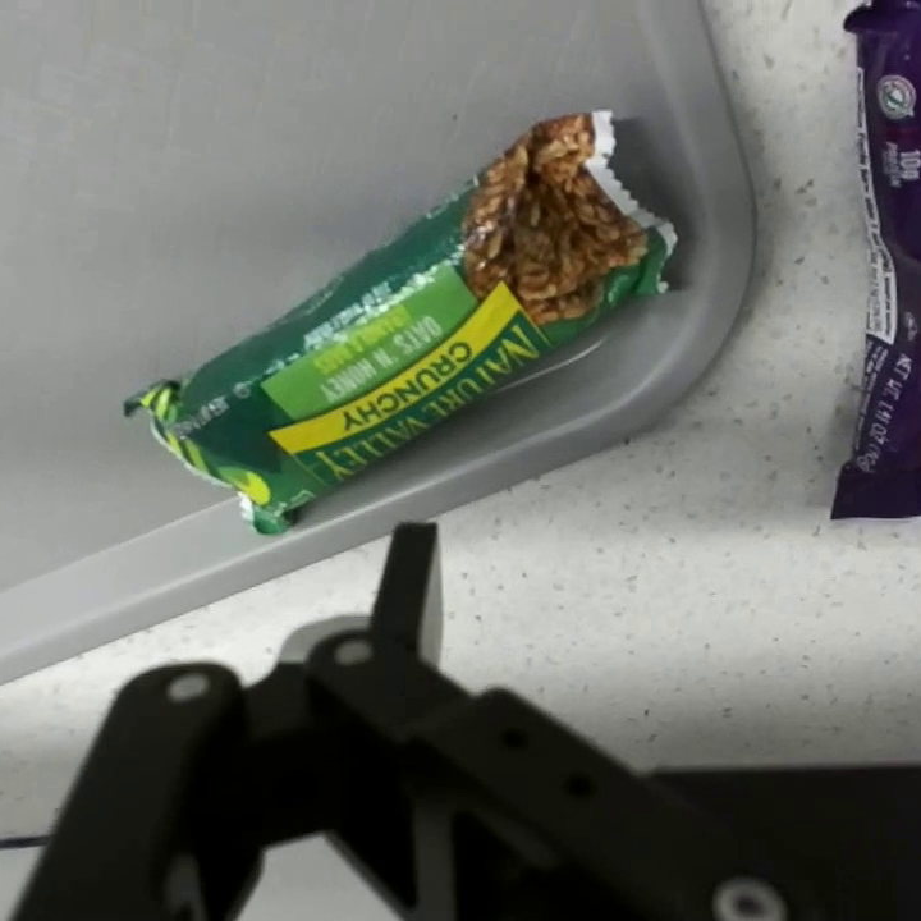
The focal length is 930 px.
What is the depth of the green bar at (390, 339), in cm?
22.0
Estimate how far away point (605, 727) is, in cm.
32.9
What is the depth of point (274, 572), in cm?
25.5
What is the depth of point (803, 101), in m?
0.211
